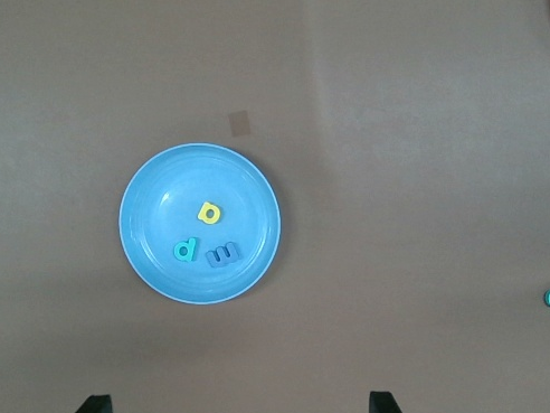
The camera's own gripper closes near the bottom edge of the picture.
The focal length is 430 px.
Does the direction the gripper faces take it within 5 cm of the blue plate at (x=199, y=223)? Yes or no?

no

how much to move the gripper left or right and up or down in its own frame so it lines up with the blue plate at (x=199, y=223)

8.1 cm left / 4.6 cm up

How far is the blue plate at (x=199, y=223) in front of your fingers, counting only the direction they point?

39.2 cm

